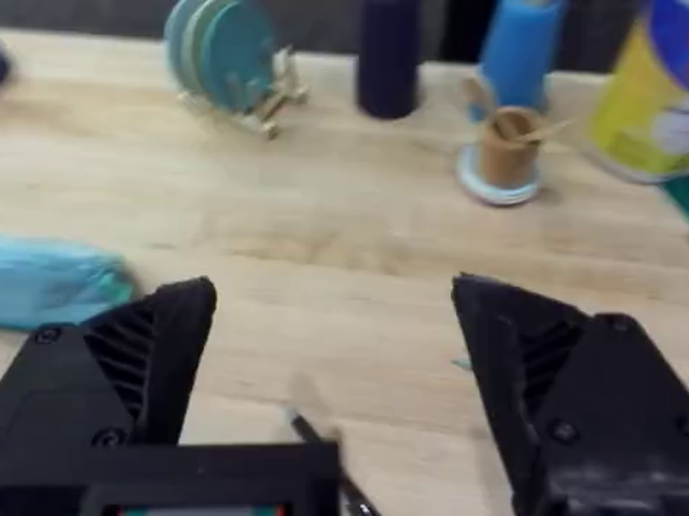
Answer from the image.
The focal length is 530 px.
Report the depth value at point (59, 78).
64.9 centimeters
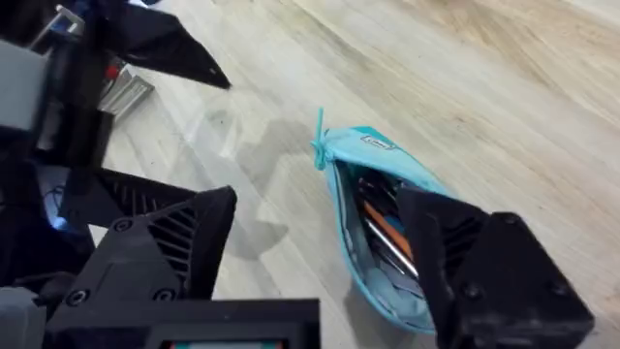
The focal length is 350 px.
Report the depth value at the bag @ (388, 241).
34.7 centimeters
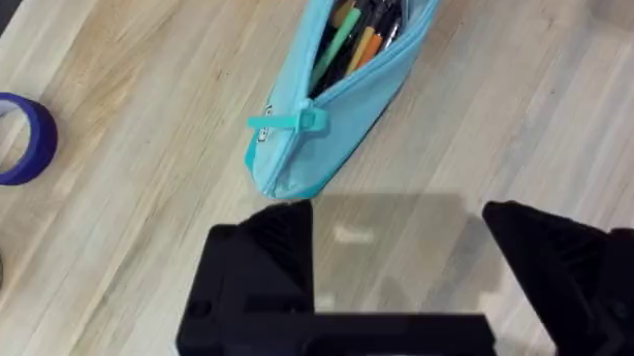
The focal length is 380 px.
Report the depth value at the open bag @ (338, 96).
29.2 centimeters
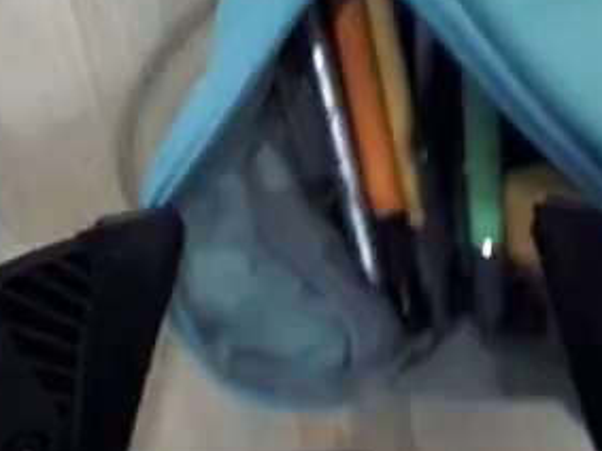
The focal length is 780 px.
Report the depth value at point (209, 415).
32.1 centimeters
